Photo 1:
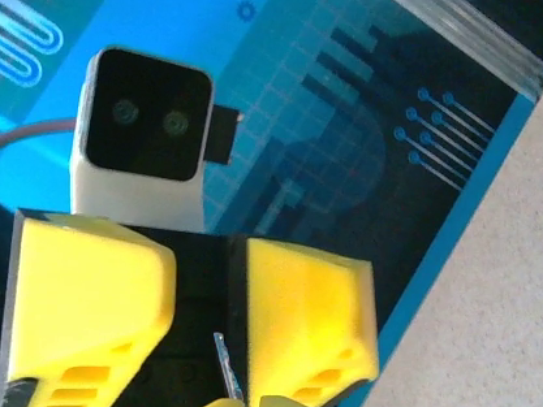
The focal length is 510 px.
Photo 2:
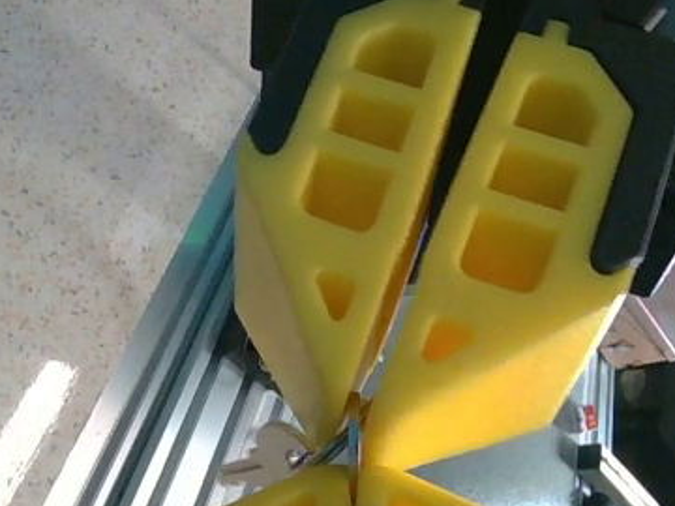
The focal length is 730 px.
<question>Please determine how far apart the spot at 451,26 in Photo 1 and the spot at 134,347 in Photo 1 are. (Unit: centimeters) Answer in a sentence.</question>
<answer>I'd say 83.5 centimetres.</answer>
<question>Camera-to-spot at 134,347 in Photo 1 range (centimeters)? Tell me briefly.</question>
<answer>Depth: 9.8 centimetres.</answer>
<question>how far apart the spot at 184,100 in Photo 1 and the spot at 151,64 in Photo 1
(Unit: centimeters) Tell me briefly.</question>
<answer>Roughly 1.7 centimetres.</answer>
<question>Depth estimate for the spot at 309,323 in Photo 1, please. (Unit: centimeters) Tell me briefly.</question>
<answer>12.8 centimetres from the camera.</answer>
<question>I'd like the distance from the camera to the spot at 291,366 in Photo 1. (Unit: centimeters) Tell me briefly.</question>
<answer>Estimated at 13.2 centimetres.</answer>
